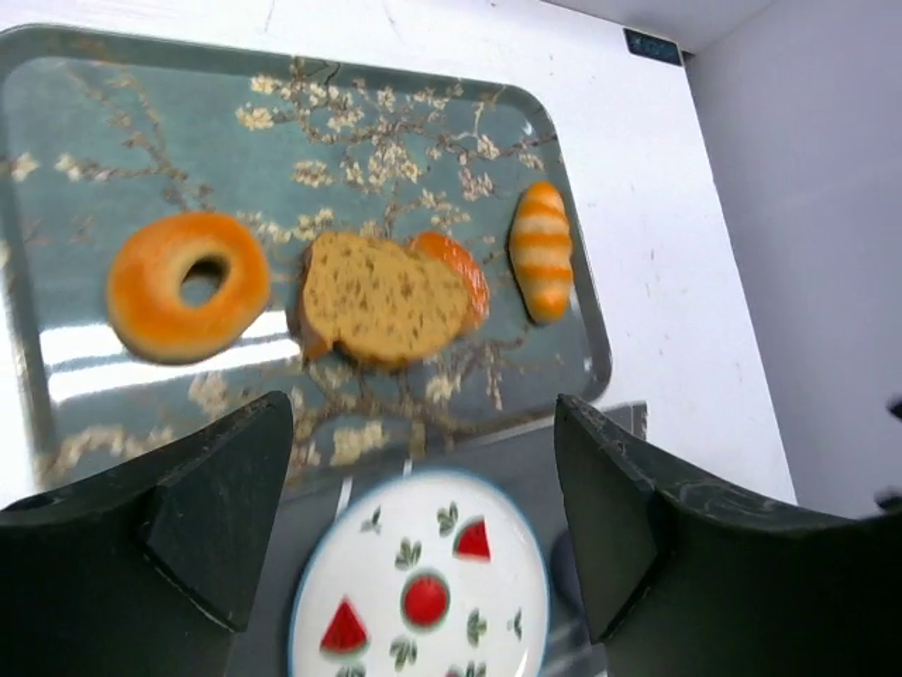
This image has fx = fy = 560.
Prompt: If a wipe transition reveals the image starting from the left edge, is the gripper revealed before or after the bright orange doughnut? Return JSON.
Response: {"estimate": "after"}

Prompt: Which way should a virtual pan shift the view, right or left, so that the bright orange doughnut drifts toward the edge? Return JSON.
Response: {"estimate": "right"}

